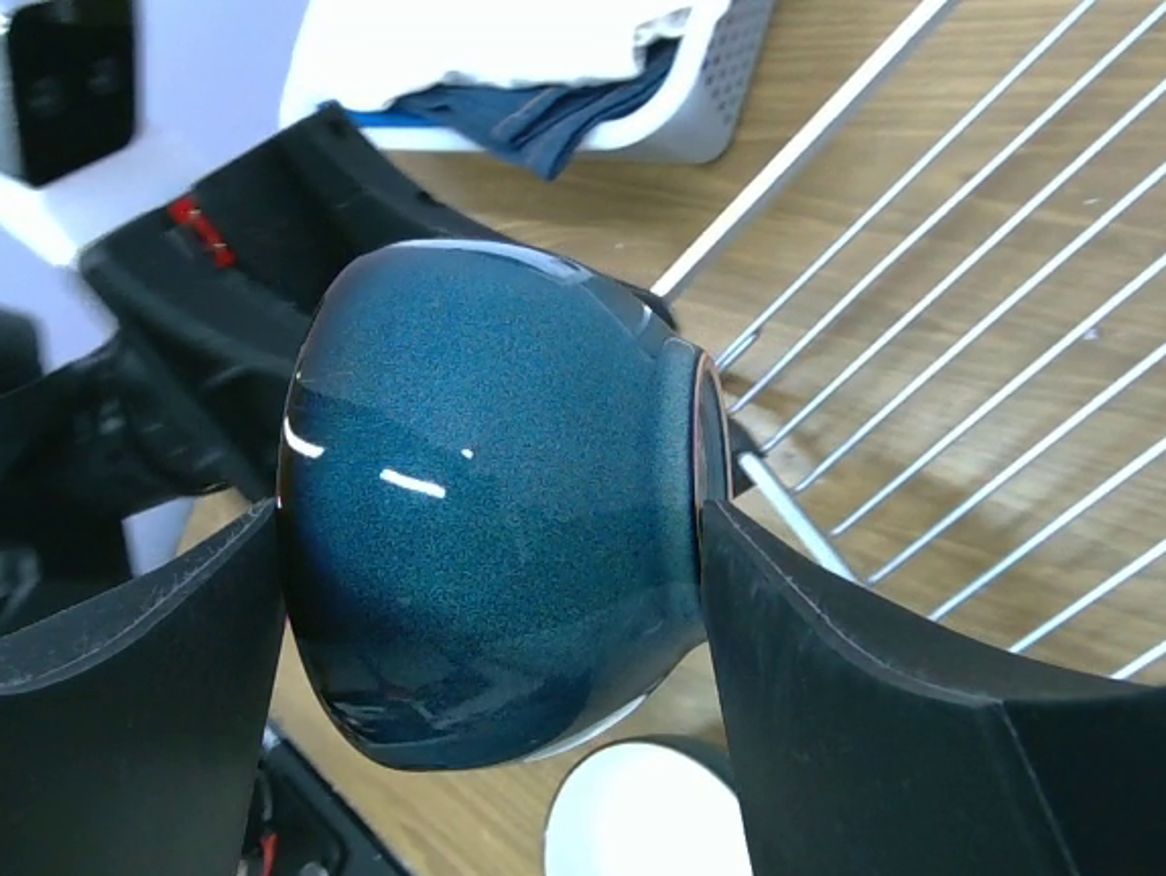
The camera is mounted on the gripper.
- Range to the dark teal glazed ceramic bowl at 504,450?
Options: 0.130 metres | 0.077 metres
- 0.130 metres
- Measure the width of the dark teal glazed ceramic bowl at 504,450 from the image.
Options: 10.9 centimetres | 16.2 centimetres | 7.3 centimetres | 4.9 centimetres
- 7.3 centimetres
